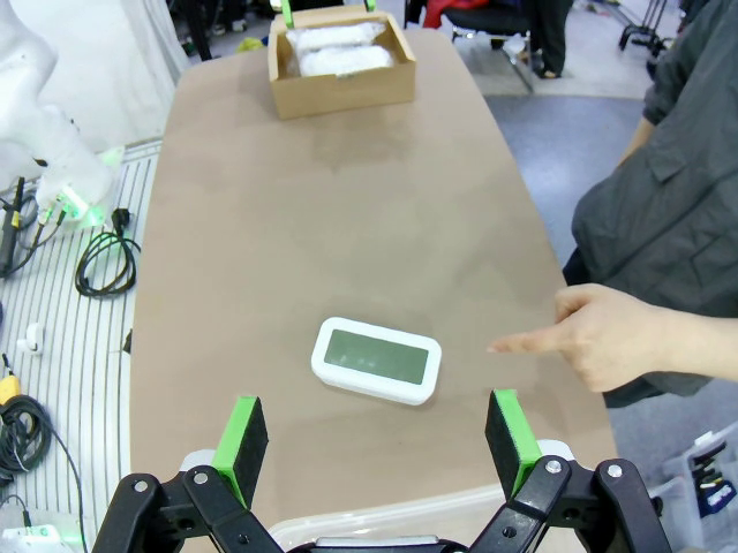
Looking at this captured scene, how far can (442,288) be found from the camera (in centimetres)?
53.2

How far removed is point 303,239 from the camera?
0.574 m

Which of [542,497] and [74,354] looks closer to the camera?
[542,497]

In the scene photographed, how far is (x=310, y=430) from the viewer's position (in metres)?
0.456

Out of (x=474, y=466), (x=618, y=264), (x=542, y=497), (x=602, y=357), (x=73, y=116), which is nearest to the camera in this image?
(x=542, y=497)

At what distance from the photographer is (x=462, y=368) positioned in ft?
1.584

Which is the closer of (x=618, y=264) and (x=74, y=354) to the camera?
(x=618, y=264)

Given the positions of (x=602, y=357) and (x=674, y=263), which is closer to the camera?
(x=602, y=357)

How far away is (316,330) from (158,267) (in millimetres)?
262

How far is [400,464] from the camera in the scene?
0.434 meters

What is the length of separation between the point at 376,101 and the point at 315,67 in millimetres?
125

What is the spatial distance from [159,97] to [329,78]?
1.518m

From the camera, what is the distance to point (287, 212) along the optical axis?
1.955ft

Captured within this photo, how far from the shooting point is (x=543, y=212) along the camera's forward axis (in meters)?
1.696

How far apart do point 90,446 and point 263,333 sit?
412 millimetres

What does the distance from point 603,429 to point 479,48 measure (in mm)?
2530

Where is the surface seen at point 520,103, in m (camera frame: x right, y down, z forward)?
(0.824, -0.993, 2.036)

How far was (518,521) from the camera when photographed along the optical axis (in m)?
0.074

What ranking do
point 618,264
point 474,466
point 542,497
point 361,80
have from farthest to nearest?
point 361,80 > point 618,264 > point 474,466 > point 542,497

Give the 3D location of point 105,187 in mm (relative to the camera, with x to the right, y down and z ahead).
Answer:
(-589, -219, 789)

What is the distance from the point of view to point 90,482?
1.776 feet

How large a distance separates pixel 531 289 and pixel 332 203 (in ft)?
0.996

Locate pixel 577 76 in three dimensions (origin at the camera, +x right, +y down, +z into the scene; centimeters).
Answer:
(132.0, -132.6, 220.5)
